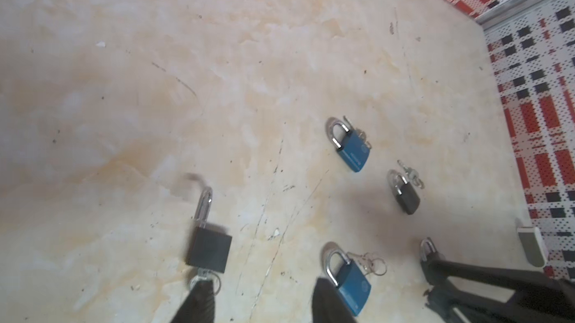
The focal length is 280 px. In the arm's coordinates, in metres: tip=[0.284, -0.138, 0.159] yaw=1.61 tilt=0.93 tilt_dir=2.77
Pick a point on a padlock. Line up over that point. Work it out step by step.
Padlock: at (353, 147)
Where the gripper would land: (168, 271)
Error right in the image: about 0.200 m
Error up in the image: about 0.123 m
Image right, in the arm's axes = (cos(yaw), sin(yaw)) = (cos(1.61), sin(1.61)) = (-0.039, 0.999)
Image up, in the arm's axes = (-sin(yaw), cos(yaw)) = (-0.999, -0.039)
Move = error right * image right + error up * image up = 0.200 * (-0.039, 0.999) + 0.123 * (-0.999, -0.039) = (-0.131, 0.195) m
Target = tip + move = (0.284, -0.138) + (-0.131, 0.195) = (0.153, 0.057) m
Length of the move = sqrt((-0.131)^2 + 0.195^2) = 0.235 m
Lined up to begin with (within 0.02 m)? 0.235 >= 0.02, so no
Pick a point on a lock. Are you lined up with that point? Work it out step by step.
Lock: at (408, 198)
Where the gripper would land: (168, 271)
Error right in the image: about 0.301 m
Error up in the image: about 0.074 m
Image right, in the arm's axes = (cos(yaw), sin(yaw)) = (cos(1.61), sin(1.61)) = (-0.039, 0.999)
Image up, in the arm's axes = (-sin(yaw), cos(yaw)) = (-0.999, -0.039)
Move = error right * image right + error up * image up = 0.301 * (-0.039, 0.999) + 0.074 * (-0.999, -0.039) = (-0.086, 0.298) m
Target = tip + move = (0.284, -0.138) + (-0.086, 0.298) = (0.198, 0.160) m
Length of the move = sqrt((-0.086)^2 + 0.298^2) = 0.310 m
Lined up (within 0.02 m)? 0.310 >= 0.02, so no
